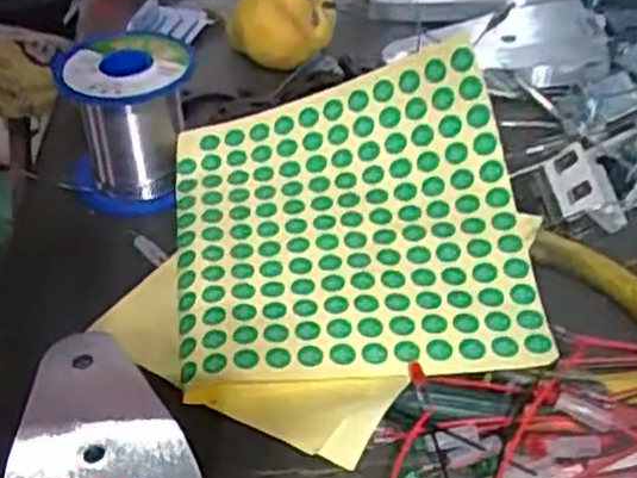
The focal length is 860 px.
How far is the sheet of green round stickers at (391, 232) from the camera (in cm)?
35.9
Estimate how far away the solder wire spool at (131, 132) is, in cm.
42.9
